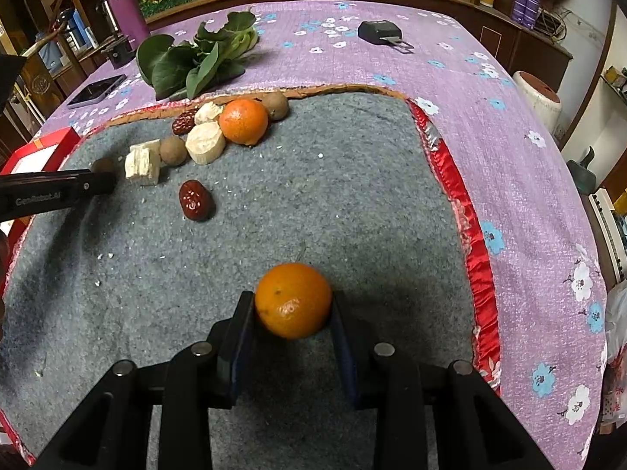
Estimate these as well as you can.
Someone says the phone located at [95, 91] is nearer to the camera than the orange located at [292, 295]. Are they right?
no
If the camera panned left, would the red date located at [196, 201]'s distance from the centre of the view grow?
no
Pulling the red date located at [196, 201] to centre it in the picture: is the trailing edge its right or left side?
left
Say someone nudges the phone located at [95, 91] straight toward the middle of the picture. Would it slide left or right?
right
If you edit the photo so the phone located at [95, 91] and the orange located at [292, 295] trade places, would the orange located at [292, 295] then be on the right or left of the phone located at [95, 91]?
left
